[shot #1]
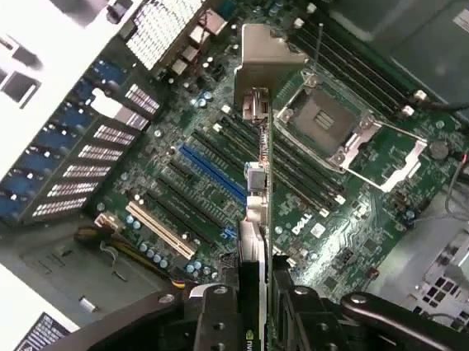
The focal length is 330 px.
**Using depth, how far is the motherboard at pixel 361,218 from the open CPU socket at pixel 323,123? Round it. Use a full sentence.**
The Euclidean distance from the motherboard at pixel 361,218 to the open CPU socket at pixel 323,123 measures 11 centimeters.

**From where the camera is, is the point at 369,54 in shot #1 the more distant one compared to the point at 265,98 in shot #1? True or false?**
true

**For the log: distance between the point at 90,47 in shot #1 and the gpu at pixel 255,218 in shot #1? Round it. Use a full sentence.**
From the point at 90,47 in shot #1 to the gpu at pixel 255,218 in shot #1 it is 15 centimeters.

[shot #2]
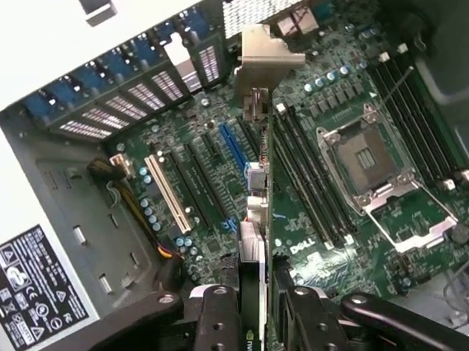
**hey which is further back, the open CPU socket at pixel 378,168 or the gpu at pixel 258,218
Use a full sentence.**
Checking the open CPU socket at pixel 378,168 against the gpu at pixel 258,218, the farther from the camera turns out to be the open CPU socket.

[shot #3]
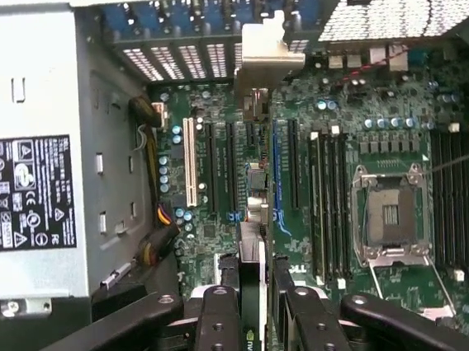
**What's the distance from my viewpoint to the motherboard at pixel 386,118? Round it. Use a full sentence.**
From the lens, the motherboard at pixel 386,118 is about 32 centimeters away.

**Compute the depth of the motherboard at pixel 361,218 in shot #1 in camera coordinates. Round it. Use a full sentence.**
In camera coordinates, the motherboard at pixel 361,218 in shot #1 has a depth of 34 centimeters.

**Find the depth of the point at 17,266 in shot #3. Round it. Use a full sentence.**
Looking through the camera, the point at 17,266 in shot #3 is about 18 centimeters away.

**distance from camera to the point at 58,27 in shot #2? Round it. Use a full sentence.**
The point at 58,27 in shot #2 has a depth from the camera of 36 centimeters.

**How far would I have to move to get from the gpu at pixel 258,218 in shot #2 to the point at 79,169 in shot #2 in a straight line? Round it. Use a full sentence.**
Taking depth into account, the gpu at pixel 258,218 in shot #2 and the point at 79,169 in shot #2 are 18 centimeters apart.

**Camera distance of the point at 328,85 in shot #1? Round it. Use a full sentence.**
The z-distance from the camera to the point at 328,85 in shot #1 is 34 centimeters.

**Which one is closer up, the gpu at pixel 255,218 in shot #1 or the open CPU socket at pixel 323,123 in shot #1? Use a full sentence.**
Between the open CPU socket at pixel 323,123 in shot #1 and the gpu at pixel 255,218 in shot #1, the nearer to the camera turns out to be the gpu.

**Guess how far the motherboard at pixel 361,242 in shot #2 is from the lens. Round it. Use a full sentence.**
The camera sees the motherboard at pixel 361,242 in shot #2 at a depth of 33 centimeters.

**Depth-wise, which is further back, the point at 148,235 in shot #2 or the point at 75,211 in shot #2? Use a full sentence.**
Comparing the point at 148,235 in shot #2 with the point at 75,211 in shot #2, the object at greater depth is the point at 148,235 in shot #2.

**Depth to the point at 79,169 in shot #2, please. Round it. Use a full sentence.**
The photo places the point at 79,169 in shot #2 at a depth of 27 centimeters.

